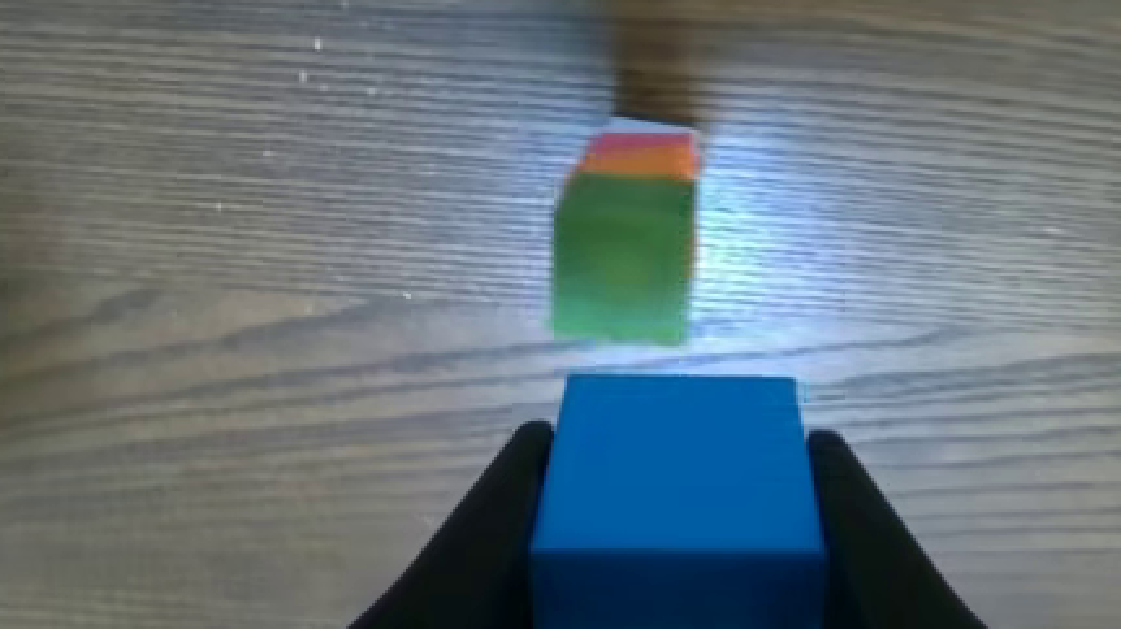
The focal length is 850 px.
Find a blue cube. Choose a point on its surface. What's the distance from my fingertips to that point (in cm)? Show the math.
Where the fingertips would meet: pixel (677, 475), depth ≈ 9.9 cm
Blue cube: pixel (680, 521), depth ≈ 7.3 cm
Forward = object depth - fingertip depth = 7.3 - 9.9 = -2.6 cm
Right of the fingertips ≈ 0.0 cm
Down from the fingertips ≈ -0.4 cm
Total distance = √(forward² + right² + down²) = √((-2.6)² + 0.0² + (-0.4)²) = 2.6 cm
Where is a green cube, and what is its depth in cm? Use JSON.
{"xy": [625, 261], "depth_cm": 17.4}
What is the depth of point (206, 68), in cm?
25.3
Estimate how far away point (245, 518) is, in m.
0.296
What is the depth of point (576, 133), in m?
0.253
